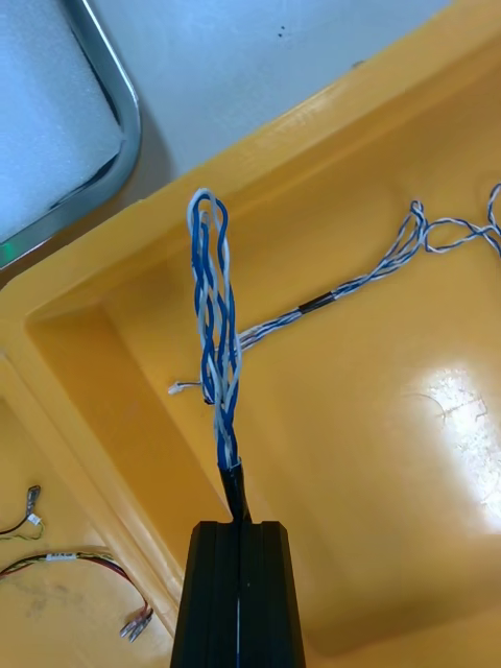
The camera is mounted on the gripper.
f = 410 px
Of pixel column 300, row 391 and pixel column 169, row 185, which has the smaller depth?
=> Pixel column 169, row 185.
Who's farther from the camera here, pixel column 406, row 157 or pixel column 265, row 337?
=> Pixel column 265, row 337.
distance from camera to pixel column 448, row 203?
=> About 20.6cm.
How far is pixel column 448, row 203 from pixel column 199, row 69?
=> About 14.3cm.
